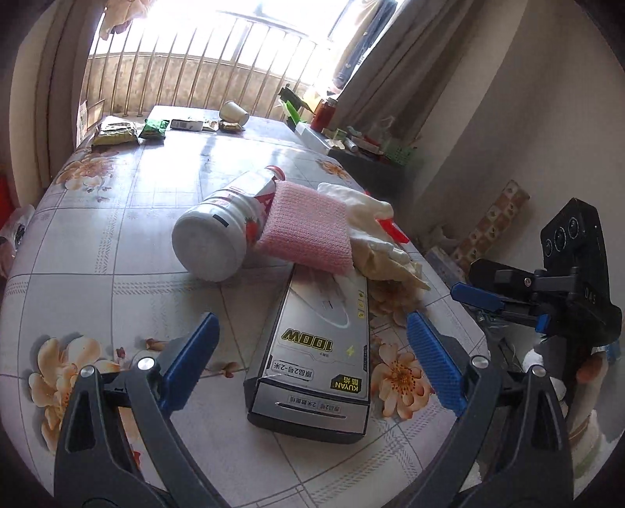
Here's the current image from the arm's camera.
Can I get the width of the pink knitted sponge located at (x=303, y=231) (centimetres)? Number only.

8.0

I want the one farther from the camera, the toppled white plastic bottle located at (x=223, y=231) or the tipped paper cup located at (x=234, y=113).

tipped paper cup

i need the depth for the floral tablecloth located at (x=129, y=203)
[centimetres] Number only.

22.0

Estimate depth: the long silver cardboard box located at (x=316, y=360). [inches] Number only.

6.2

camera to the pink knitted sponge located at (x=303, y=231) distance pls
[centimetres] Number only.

21.3

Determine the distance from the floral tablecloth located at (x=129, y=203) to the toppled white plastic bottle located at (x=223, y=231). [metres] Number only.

0.169

